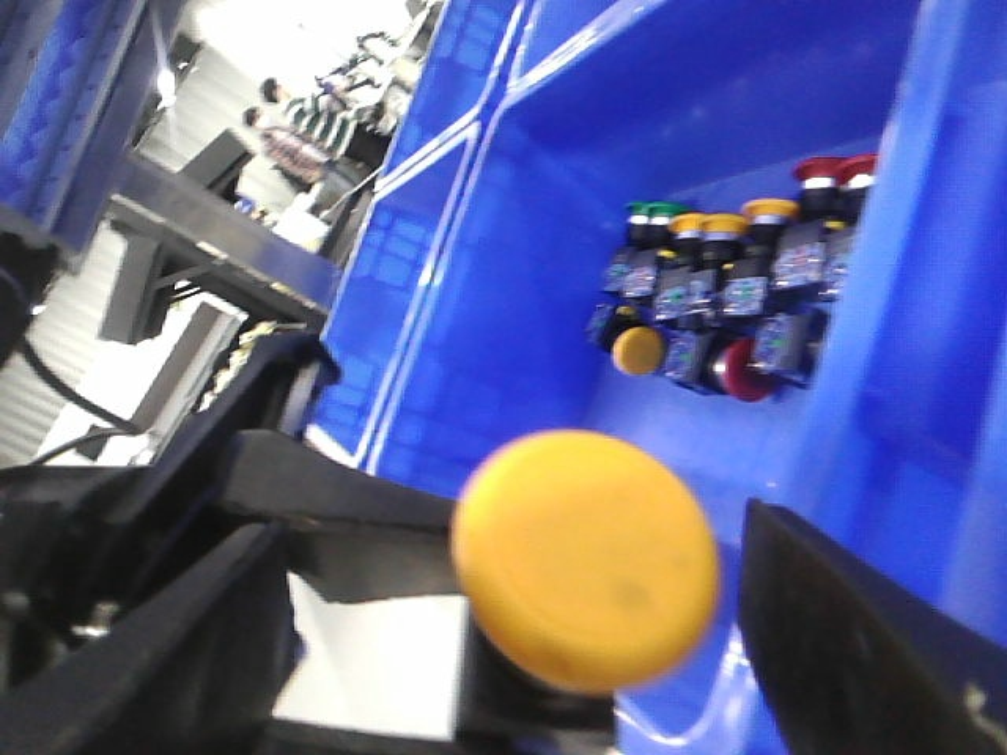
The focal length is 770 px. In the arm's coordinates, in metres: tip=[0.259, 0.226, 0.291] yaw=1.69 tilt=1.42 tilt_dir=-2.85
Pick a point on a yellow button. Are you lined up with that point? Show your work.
Yellow button: pixel (586, 549)
Going straight down, the gripper lands at: (518, 571)
Error right in the picture ≈ 0.009 m
Error up in the picture ≈ 0.001 m
Picture right, in the arm's axes = (cos(yaw), sin(yaw)) = (cos(1.69), sin(1.69)) = (-0.119, 0.993)
Picture up, in the arm's axes = (-sin(yaw), cos(yaw)) = (-0.993, -0.119)
Move = error right × picture right + error up × picture up = 0.009 × (-0.119, 0.993) + 0.001 × (-0.993, -0.119) = (-0.002, 0.009) m
Goal = tip + move = (0.259, 0.226) + (-0.002, 0.009) = (0.257, 0.235) m
Distance to move = √((-0.002)² + 0.009²) = 0.009 m
Lined up (within 0.02 m)? 0.009 < 0.02, so yes
